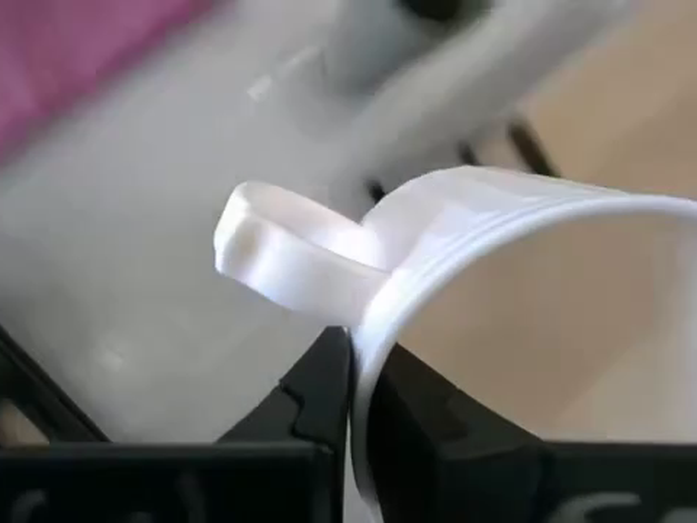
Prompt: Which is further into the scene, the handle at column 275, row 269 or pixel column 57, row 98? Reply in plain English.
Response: The farther one is pixel column 57, row 98.

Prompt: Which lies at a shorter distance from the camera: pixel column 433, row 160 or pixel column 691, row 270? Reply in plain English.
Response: Pixel column 691, row 270 is the nearer one.

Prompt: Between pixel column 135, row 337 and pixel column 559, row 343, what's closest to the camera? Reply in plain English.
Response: Pixel column 559, row 343 is closer to the camera.

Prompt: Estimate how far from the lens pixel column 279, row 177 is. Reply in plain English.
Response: That's 36.2 cm.

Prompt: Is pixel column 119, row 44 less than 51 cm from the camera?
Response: yes

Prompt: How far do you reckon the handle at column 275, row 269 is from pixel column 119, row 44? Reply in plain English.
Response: Somewhere around 29.0 cm.

